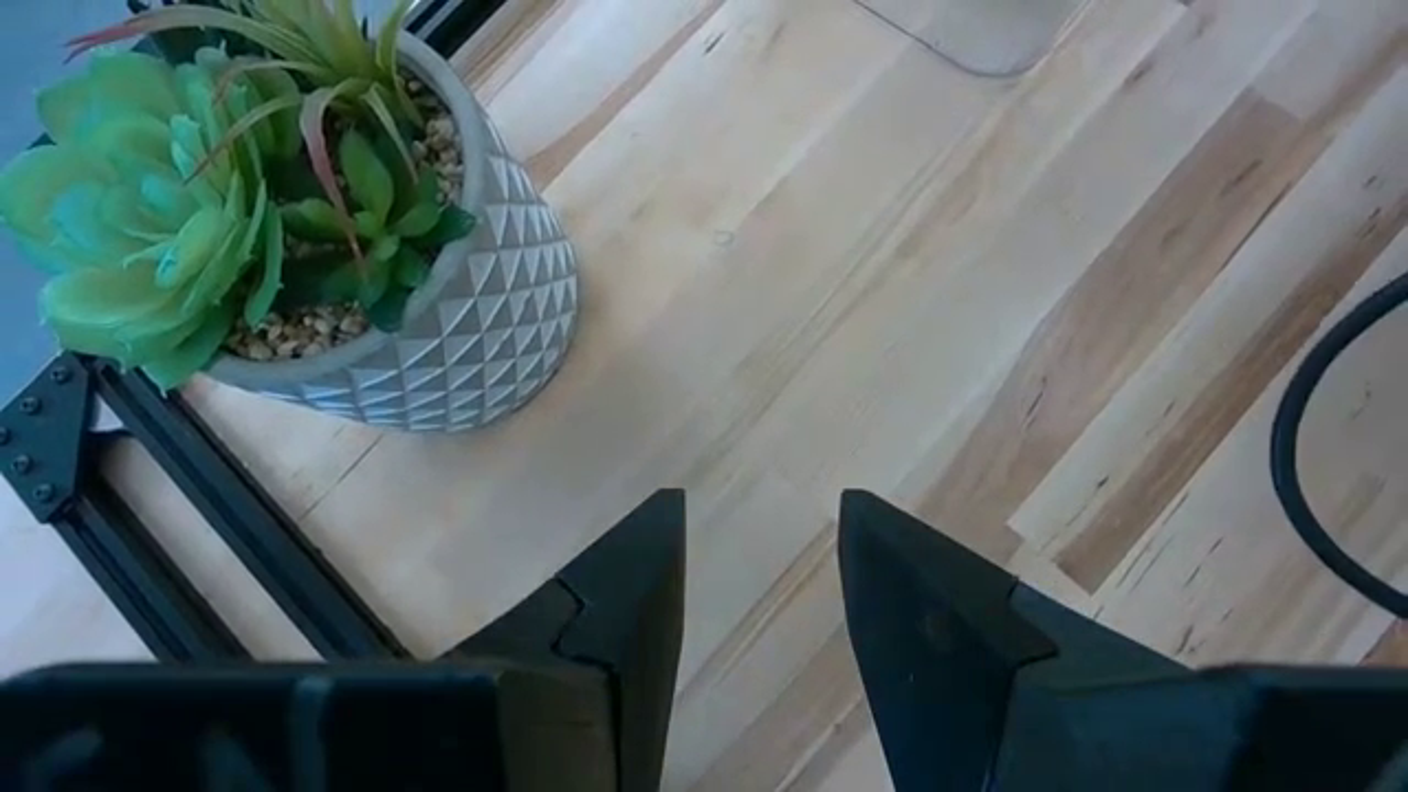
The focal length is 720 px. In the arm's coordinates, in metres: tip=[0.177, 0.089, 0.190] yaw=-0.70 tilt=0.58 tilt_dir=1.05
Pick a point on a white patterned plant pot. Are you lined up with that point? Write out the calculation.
White patterned plant pot: pixel (432, 377)
Going straight down, the gripper lands at: (791, 550)
Offset right in the picture ≈ -0.124 m
Offset up in the picture ≈ 0.060 m
Picture right, in the arm's axes = (cos(yaw), sin(yaw)) = (cos(-0.70), sin(-0.70)) = (0.765, -0.644)
Picture up, in the arm's axes = (-sin(yaw), cos(yaw)) = (0.644, 0.765)
Move = offset right * picture right + offset up * picture up = -0.124 * (0.765, -0.644) + 0.060 * (0.644, 0.765) = (-0.056, 0.126) m
New position = tip + move = (0.177, 0.089) + (-0.056, 0.126) = (0.121, 0.215) m
Distance to move = sqrt((-0.056)^2 + 0.126^2) = 0.138 m
Lined up (within 0.02 m)? 0.138 >= 0.02, so no
